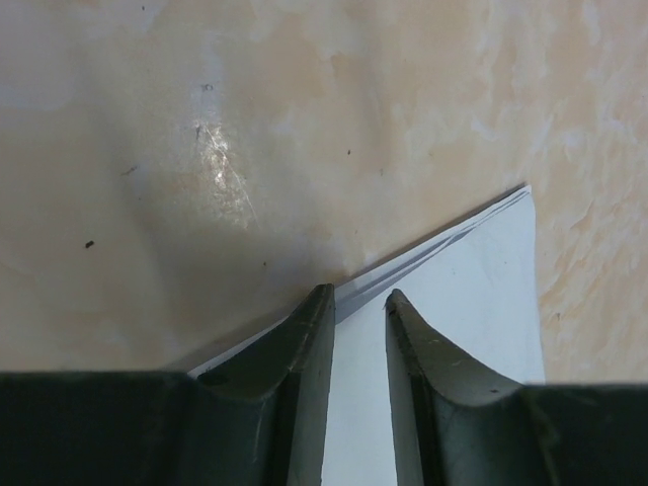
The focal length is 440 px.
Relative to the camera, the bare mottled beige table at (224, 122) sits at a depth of 4.8 in.
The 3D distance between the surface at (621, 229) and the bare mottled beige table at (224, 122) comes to 11.1 in.
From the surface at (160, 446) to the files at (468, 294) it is 7.4 in.
